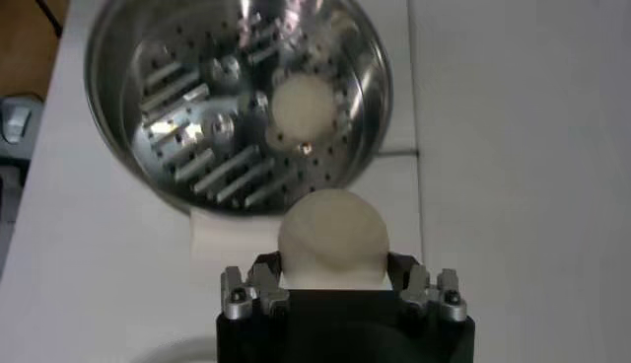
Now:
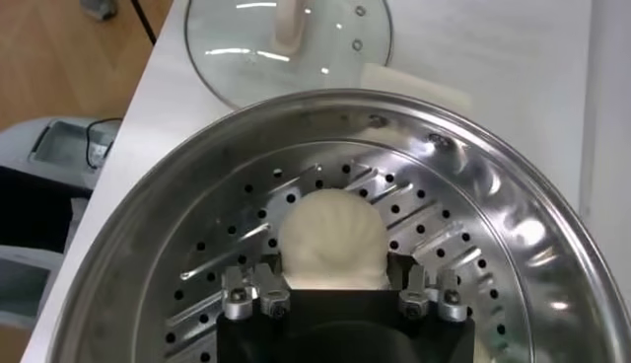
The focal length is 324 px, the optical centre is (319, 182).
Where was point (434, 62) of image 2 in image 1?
out of view
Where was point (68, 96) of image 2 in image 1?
out of view
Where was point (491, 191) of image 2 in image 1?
[319, 9]
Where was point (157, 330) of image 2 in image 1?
[135, 114]
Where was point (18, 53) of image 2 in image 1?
out of view
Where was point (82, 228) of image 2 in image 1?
[45, 119]
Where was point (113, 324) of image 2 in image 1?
[109, 90]
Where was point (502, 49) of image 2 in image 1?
out of view
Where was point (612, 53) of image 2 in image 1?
out of view
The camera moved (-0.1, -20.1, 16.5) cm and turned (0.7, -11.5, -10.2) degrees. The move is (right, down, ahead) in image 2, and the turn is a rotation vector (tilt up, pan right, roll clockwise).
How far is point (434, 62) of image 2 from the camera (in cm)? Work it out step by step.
Match in image 1: out of view, so can't triangulate
Estimated depth: about 45.2 cm
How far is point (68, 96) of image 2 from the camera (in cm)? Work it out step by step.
Match in image 1: out of view, so can't triangulate
Estimated depth: about 117.3 cm
